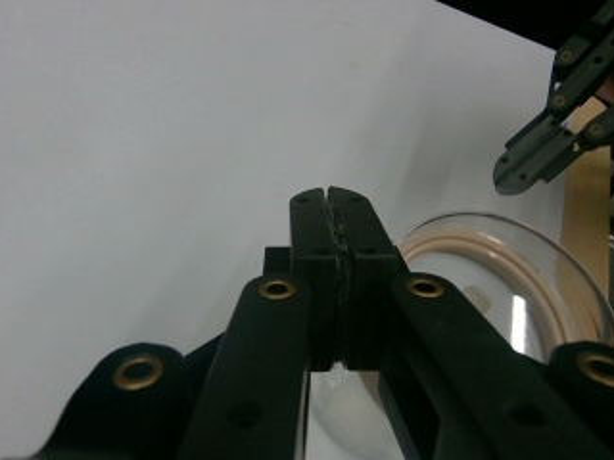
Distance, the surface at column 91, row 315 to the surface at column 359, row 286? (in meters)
Somewhere around 0.170 meters.
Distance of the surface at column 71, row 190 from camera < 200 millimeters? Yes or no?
No.
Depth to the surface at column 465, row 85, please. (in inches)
Depth: 15.0 inches.
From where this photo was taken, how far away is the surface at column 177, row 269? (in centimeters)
About 22.7 centimeters.
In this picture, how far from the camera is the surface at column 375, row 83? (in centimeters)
I'd say 35.5 centimeters.
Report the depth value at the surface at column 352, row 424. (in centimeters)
It's about 20.7 centimeters away.
